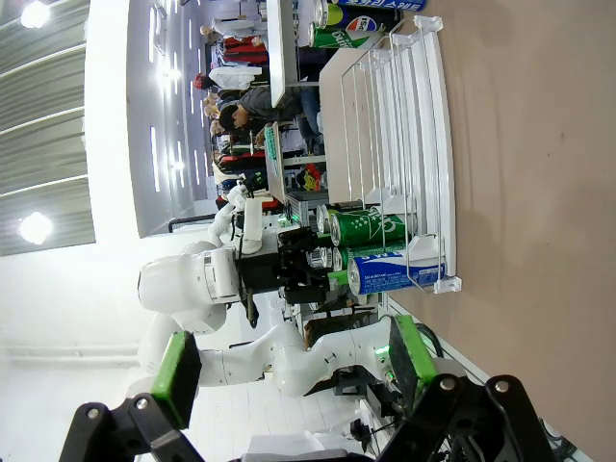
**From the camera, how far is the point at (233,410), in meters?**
3.515 meters.

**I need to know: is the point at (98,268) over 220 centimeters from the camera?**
Yep.

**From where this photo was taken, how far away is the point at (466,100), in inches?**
14.9 inches.

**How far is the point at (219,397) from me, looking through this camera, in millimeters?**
3704 millimeters.

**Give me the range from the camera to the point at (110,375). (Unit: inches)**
165.3 inches.

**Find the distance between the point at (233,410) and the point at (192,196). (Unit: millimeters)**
4943 millimeters.

